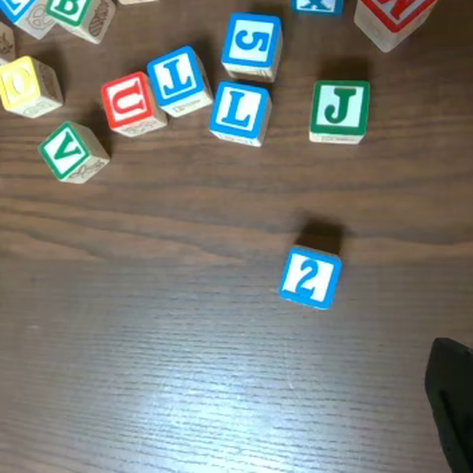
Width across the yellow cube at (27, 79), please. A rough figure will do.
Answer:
4 centimeters.
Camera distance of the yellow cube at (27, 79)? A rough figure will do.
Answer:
29 centimeters.
